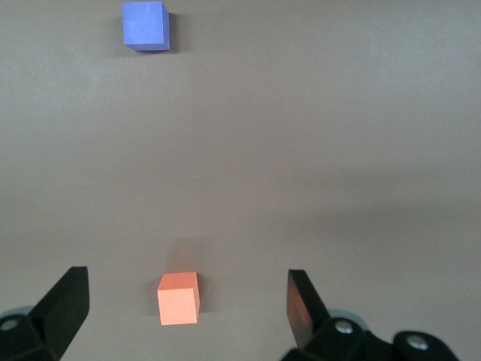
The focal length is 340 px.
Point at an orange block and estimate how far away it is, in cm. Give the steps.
Location: (178, 298)
Opposite edges: (177, 272), (179, 324)
Apparent size = sqrt((179 - 177)^2 + (324 - 272)^2) = 52 px
Real size ≈ 8.3 cm
Depth = focal length * real size / apparent size = 340 * 8.3 / 52 = 54.3 cm
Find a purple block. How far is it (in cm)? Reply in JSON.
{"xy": [145, 25], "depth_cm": 49.4}
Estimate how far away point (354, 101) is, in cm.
56.2
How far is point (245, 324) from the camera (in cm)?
62.0
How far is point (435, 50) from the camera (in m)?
0.548
